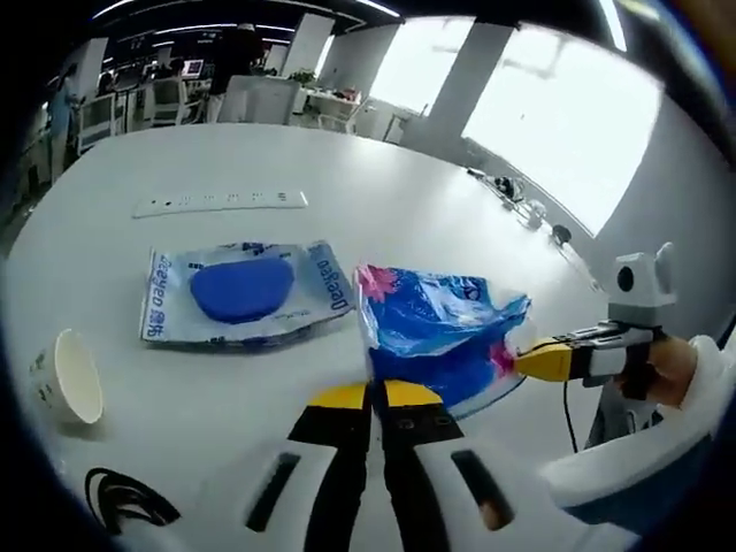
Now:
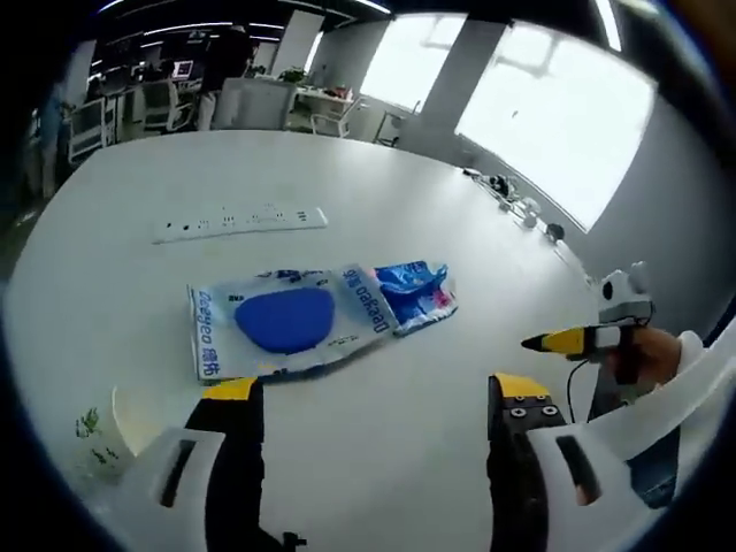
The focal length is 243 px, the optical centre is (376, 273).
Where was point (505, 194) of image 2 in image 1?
[510, 195]
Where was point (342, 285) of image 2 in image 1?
[305, 259]
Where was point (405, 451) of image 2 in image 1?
hidden
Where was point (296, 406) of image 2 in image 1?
[232, 380]
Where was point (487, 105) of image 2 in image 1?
[494, 108]
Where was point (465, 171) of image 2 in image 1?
[469, 171]
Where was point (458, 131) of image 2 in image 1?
[465, 134]
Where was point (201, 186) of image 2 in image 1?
[191, 170]
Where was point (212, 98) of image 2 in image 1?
[220, 97]
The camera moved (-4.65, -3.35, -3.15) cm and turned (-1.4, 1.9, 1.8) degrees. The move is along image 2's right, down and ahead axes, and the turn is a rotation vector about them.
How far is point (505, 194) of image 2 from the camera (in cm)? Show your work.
Match in image 1: (510, 195)
Lens distortion: too large to triangulate
Estimated depth ≈ 132.3 cm
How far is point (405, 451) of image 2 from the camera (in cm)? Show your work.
Match in image 1: hidden, so can't triangulate
Estimated depth ≈ 18.8 cm
